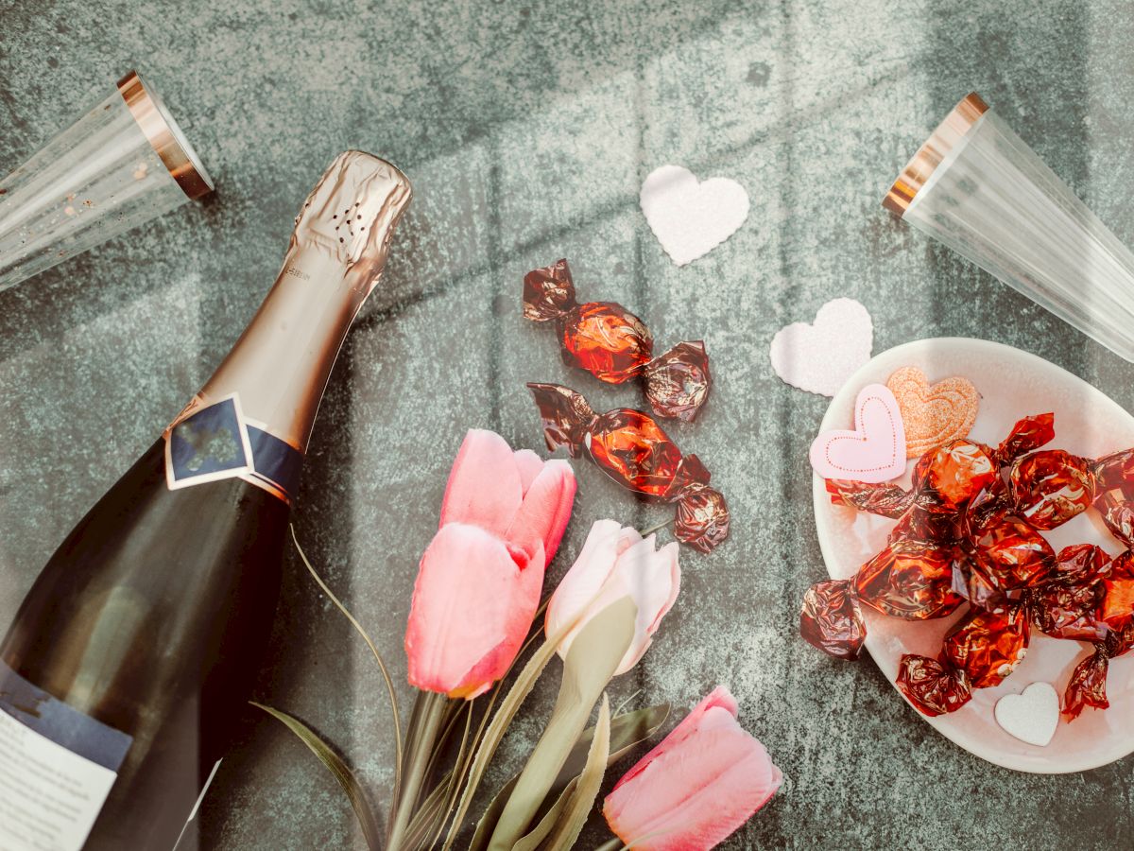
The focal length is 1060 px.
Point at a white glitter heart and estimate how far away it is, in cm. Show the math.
Pixel: (691, 211)
Edge pixels: (639, 200), (743, 220)
Span in pixels = √((743 − 639)² + (220 − 200)²) = 106 px
Actual span ≈ 4.1 cm
Distance = focal length × actual span / span in pixels = 1060 × 4.1 / 106 = 41.0 cm
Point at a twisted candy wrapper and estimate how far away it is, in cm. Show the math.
Pixel: (636, 460)
Edge pixels: (529, 384), (727, 527)
Span in pixels = √((727 − 529)² + (527 − 384)²) = 244 px
Actual span ≈ 9.2 cm
Distance = focal length × actual span / span in pixels = 1060 × 9.2 / 244 = 40.0 cm
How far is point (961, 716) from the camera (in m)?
0.39
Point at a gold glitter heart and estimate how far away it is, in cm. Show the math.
Pixel: (934, 408)
Edge pixels: (885, 385), (970, 427)
Span in pixels = √((970 − 885)² + (427 − 385)²) = 95 px
Actual span ≈ 3.5 cm
Distance = focal length × actual span / span in pixels = 1060 × 3.5 / 95 = 39.1 cm
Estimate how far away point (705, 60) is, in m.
0.42
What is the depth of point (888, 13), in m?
0.42
